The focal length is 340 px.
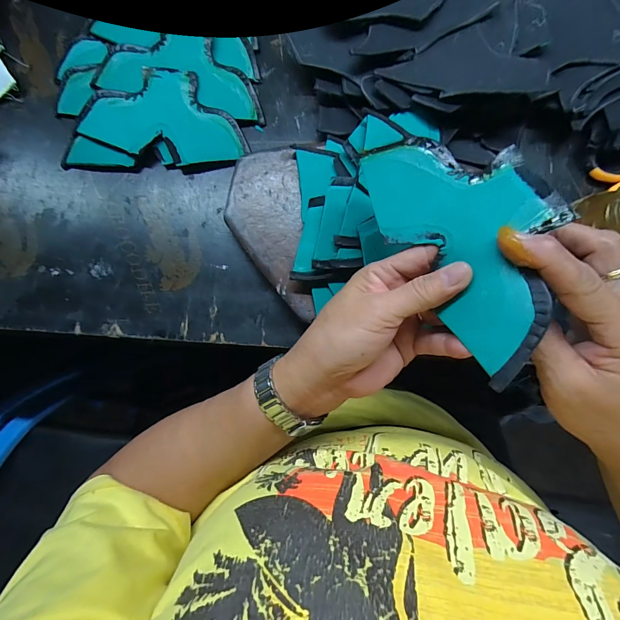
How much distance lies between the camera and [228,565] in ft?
0.54

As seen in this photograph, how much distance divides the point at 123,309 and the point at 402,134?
30.6cm

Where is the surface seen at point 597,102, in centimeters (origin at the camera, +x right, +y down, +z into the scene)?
(27.0, -19.5, 32.2)

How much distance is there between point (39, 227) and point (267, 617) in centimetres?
38.7

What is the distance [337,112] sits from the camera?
0.34 m

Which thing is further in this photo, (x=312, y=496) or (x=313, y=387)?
(x=313, y=387)

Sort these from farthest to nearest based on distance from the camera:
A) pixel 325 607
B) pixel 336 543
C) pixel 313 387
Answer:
pixel 313 387
pixel 336 543
pixel 325 607

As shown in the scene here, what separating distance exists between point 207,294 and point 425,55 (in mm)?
306

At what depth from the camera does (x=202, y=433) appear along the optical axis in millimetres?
253

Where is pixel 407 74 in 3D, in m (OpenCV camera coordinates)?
(0.090, -0.217, 0.316)

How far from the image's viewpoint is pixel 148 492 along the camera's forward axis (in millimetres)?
251

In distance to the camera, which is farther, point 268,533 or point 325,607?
point 268,533

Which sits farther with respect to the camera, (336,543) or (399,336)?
(399,336)

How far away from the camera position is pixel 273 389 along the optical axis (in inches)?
9.01

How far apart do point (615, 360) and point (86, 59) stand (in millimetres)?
509

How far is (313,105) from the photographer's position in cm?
35.8

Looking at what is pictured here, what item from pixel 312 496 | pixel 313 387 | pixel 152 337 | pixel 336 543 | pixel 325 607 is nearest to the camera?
pixel 325 607

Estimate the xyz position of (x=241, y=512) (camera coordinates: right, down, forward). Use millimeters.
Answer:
(-39, 115, 195)

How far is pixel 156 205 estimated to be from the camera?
0.35m

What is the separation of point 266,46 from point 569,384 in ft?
1.36

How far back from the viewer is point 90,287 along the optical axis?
337 mm

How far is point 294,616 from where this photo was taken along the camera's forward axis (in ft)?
0.48

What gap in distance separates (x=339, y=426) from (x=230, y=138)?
0.30m
